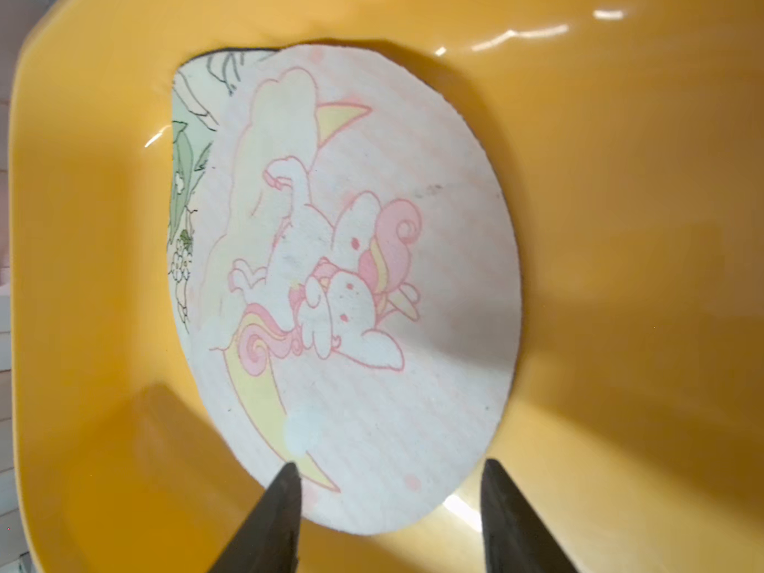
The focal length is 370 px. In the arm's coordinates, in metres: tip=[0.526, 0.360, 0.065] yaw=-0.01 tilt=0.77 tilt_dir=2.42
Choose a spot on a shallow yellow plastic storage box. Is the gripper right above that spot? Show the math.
Shallow yellow plastic storage box: at (697, 99)
Where the gripper would land: (452, 443)
Gap right in the image ≈ 0.061 m
Gap up in the image ≈ 0.089 m
Image right, in the arm's axes = (cos(yaw), sin(yaw)) = (cos(-0.01), sin(-0.01)) = (1.000, -0.010)
Image up, in the arm's axes = (-sin(yaw), cos(yaw)) = (0.010, 1.000)
Move = gap right × image right + gap up × image up = 0.061 × (1.000, -0.010) + 0.089 × (0.010, 1.000) = (0.062, 0.088) m
Target = tip + move = (0.526, 0.360) + (0.062, 0.088) = (0.588, 0.448) m
Distance to move = √(0.062² + 0.088²) = 0.108 m
Lined up (within 0.02 m)? 0.108 ≥ 0.02, so no
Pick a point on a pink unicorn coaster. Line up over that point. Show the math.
Pink unicorn coaster: at (354, 321)
Where the gripper would land: (452, 443)
Gap right in the image ≈ -0.036 m
Gap up in the image ≈ 0.035 m
Image right, in the arm's axes = (cos(yaw), sin(yaw)) = (cos(-0.01), sin(-0.01)) = (1.000, -0.010)
Image up, in the arm's axes = (-sin(yaw), cos(yaw)) = (0.010, 1.000)
Move = gap right × image right + gap up × image up = -0.036 × (1.000, -0.010) + 0.035 × (0.010, 1.000) = (-0.036, 0.035) m
Target = tip + move = (0.526, 0.360) + (-0.036, 0.035) = (0.490, 0.395) m
Distance to move = √((-0.036)² + 0.035²) = 0.050 m
Lined up already (within 0.02 m)? 0.050 ≥ 0.02, so no
